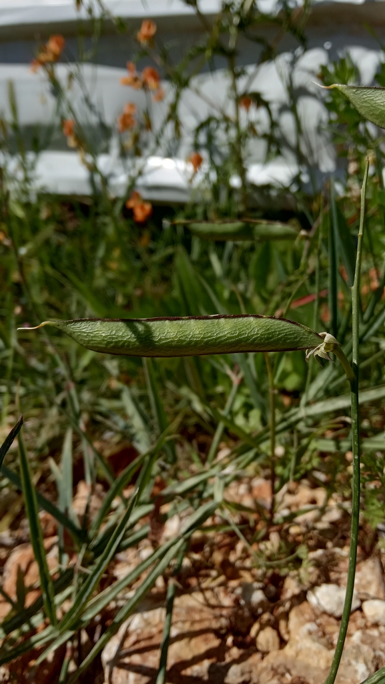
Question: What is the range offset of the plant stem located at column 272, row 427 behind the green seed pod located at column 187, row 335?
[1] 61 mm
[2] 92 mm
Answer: 1

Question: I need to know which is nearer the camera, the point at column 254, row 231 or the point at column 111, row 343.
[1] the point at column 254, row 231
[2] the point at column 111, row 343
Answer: 2

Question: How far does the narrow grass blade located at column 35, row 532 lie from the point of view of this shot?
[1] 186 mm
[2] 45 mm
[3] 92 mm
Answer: 1

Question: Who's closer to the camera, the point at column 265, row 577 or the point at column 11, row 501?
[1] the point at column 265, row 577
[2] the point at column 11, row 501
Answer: 1

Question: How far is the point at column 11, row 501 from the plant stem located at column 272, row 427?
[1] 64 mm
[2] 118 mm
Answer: 2

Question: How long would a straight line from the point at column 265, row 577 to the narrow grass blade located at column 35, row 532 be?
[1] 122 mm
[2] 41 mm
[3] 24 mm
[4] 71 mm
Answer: 4

